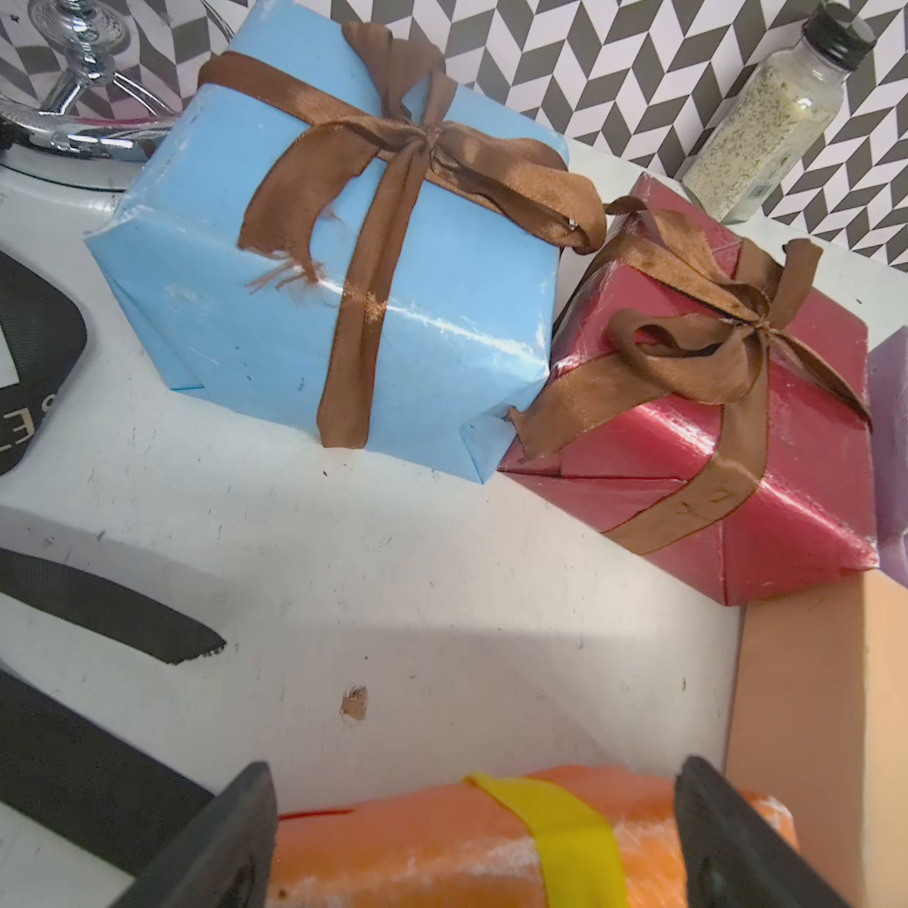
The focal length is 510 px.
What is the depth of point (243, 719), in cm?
17.0
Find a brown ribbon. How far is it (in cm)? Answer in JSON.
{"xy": [706, 357], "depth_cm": 18.5}
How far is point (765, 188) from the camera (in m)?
0.380
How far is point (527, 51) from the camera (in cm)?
36.0
